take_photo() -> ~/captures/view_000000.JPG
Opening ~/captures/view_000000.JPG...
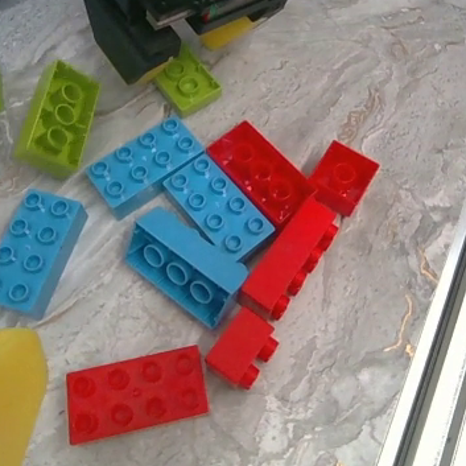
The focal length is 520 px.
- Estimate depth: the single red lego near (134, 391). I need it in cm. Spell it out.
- Twenty-four centimetres.
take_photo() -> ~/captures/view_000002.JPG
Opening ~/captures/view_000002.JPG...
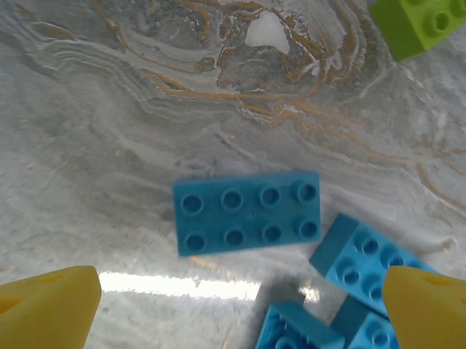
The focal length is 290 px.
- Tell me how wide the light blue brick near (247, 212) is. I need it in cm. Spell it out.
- Three centimetres.
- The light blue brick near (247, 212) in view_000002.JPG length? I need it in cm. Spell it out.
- Six centimetres.
